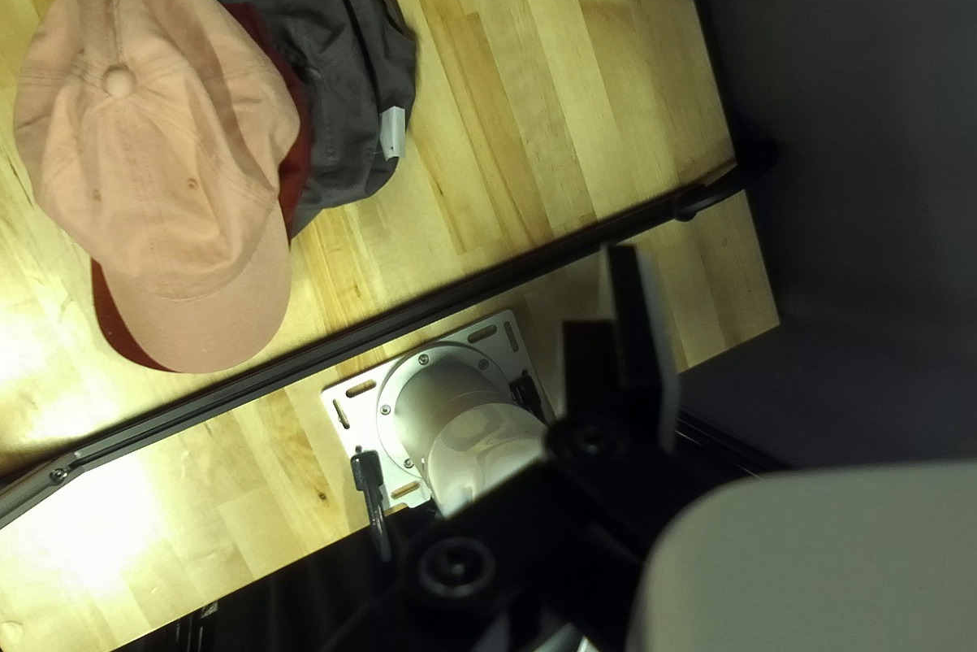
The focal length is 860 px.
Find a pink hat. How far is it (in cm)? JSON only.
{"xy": [153, 102], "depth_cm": 52.2}
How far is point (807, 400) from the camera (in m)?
0.882
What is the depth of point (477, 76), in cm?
71.9
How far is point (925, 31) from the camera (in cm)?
57.3
